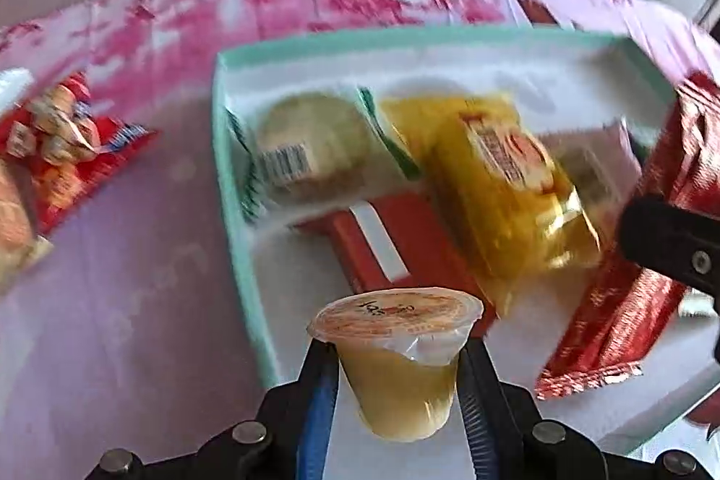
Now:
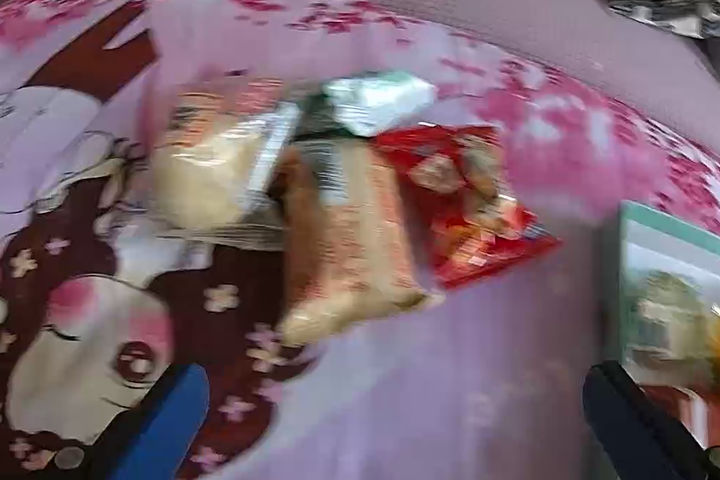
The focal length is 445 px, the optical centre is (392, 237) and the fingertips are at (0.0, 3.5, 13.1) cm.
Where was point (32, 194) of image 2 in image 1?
out of view
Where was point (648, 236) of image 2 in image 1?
[266, 72]
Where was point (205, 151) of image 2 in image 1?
out of view
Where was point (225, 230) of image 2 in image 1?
out of view
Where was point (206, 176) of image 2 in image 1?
out of view
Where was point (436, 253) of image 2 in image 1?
[40, 205]
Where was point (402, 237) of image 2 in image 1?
[15, 208]
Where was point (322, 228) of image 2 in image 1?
out of view
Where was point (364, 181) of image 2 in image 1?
out of view
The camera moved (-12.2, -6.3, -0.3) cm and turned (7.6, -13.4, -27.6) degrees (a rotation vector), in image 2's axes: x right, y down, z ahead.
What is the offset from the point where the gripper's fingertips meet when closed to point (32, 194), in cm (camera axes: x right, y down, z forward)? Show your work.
In image 1: out of view, so can't triangulate
Depth by eye ≈ 17.4 cm
Right of the camera ≈ -18.7 cm
Down from the camera ≈ -2.2 cm
From the fingertips = (right, down, depth) − fingertips = (-18.7, -2.2, 17.4) − (0.0, 3.5, 13.1) = (-18.7, -5.7, 4.3) cm
Would closing now pinch that exact spot? no
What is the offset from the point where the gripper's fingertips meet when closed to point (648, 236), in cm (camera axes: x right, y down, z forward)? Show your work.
In image 1: (266, 72)
Lens distortion: too large to triangulate
Depth by eye ≈ 23.6 cm
Right of the camera ≈ 15.4 cm
Down from the camera ≈ -0.1 cm
From the fingertips = (right, down, depth) − fingertips = (15.4, -0.1, 23.6) − (0.0, 3.5, 13.1) = (15.4, -3.6, 10.5) cm
Would closing now pinch that exact spot? no
